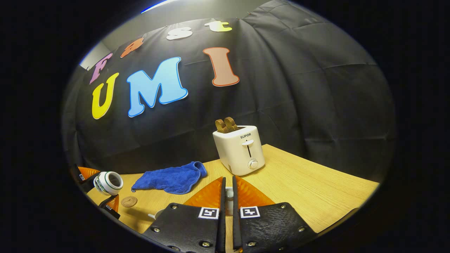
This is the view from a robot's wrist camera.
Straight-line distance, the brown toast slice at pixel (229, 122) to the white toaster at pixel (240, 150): 0.141 m.
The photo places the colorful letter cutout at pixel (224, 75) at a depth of 0.564 m.
